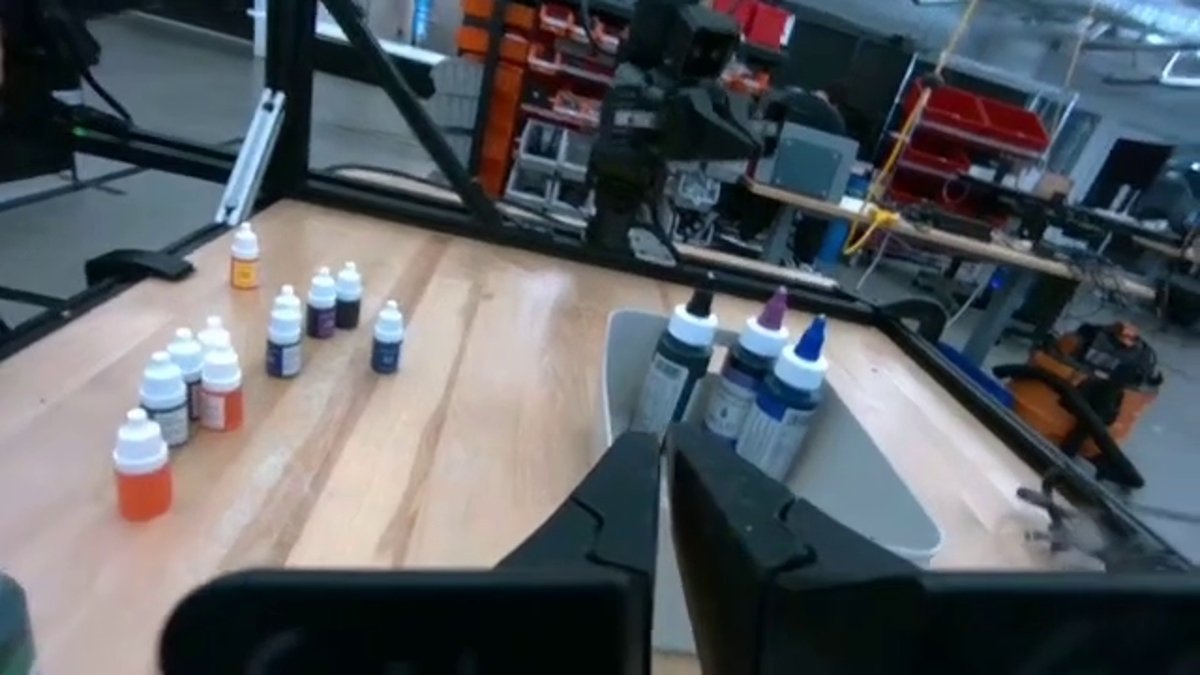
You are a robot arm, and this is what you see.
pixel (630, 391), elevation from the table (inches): 1.2
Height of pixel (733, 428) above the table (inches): 1.3
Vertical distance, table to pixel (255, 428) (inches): 0.0
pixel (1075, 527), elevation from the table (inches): 0.8
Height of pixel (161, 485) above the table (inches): 0.7
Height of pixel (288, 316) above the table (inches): 1.5
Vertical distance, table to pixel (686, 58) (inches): 9.1
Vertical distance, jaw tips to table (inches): 6.6
